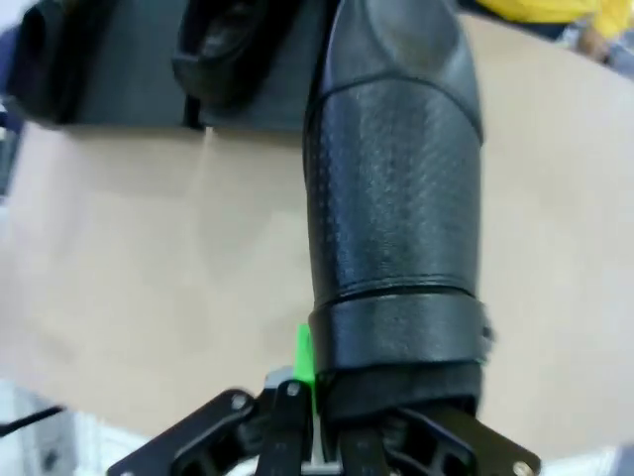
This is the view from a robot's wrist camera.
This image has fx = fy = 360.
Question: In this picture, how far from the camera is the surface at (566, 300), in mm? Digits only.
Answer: 362

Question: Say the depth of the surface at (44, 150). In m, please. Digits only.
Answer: 0.387

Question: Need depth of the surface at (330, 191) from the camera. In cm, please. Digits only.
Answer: 11.4

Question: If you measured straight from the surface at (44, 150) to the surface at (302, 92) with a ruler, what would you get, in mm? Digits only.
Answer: 375

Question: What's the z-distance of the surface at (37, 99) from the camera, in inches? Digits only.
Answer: 10.2

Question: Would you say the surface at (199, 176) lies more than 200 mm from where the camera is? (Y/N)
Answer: Y

